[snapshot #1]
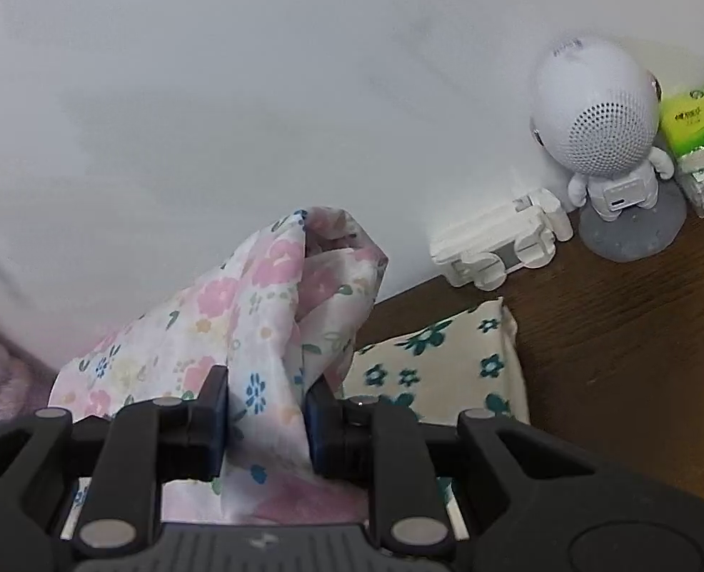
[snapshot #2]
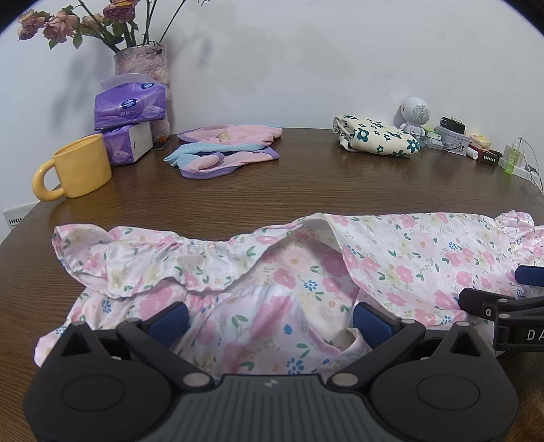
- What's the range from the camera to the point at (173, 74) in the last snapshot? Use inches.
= 19.2
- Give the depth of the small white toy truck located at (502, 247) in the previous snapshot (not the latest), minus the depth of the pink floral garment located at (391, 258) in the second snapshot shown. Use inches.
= 6.5
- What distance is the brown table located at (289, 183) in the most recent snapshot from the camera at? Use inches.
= 12.3
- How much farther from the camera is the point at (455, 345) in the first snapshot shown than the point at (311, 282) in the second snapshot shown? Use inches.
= 4.0
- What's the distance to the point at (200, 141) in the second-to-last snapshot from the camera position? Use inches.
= 13.9
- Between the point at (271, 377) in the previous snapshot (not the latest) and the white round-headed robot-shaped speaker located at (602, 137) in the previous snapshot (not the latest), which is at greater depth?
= white round-headed robot-shaped speaker located at (602, 137) in the previous snapshot (not the latest)
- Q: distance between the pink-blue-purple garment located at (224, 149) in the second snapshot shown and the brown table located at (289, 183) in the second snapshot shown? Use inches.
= 5.4
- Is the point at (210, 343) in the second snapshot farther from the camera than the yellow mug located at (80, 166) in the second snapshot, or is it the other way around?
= yellow mug located at (80, 166) in the second snapshot
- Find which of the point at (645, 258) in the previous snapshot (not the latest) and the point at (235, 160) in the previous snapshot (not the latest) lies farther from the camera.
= point at (235, 160) in the previous snapshot (not the latest)
